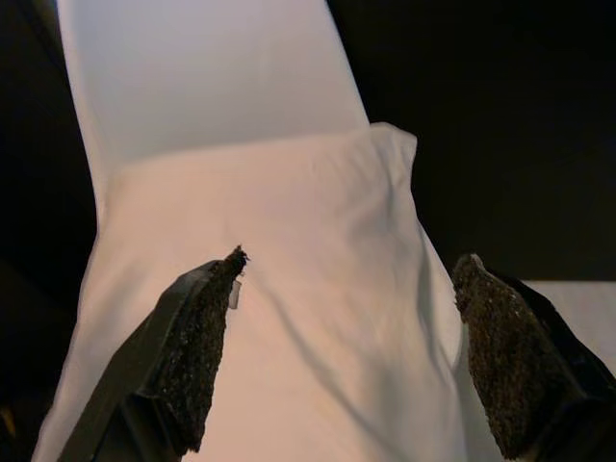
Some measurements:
Q1. From the camera, how far is pixel (359, 93)? A rough figure will do.
A1. about 57 cm

Q2. From the camera, how far is the pillow at pixel (308, 250)? A rough figure will do.
A2. about 33 cm

Q3. From the camera, how far is pixel (281, 209)? A rough figure will do.
A3. about 36 cm

Q4. From the camera, how far is pixel (380, 194)? A rough figure will do.
A4. about 40 cm

